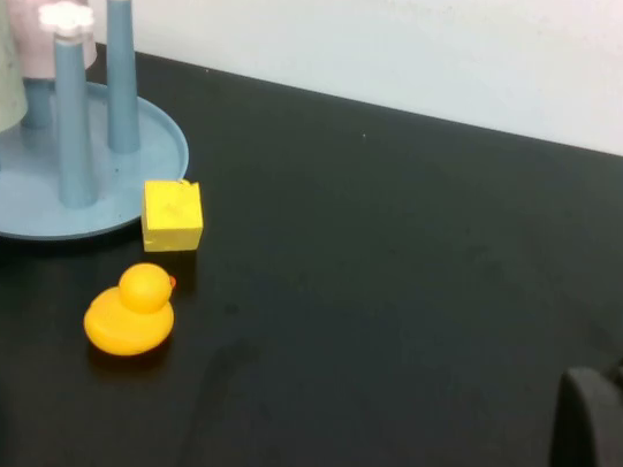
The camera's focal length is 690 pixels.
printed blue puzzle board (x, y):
no printed blue puzzle board visible
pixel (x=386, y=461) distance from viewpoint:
331mm
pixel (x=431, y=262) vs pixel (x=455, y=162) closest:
pixel (x=431, y=262)
